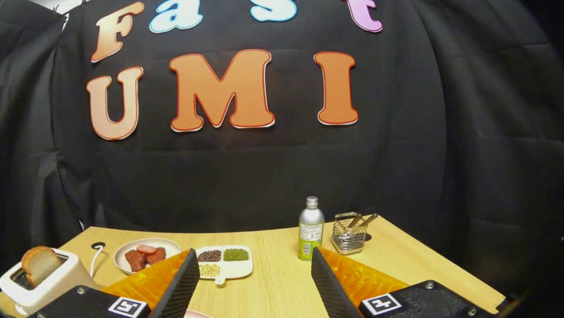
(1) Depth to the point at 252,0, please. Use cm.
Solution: 65.6 cm
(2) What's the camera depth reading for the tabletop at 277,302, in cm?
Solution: 35.6 cm
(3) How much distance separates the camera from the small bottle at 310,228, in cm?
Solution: 49.1 cm
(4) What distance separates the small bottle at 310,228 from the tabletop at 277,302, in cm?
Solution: 20.5 cm
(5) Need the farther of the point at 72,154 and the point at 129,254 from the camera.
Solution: the point at 72,154
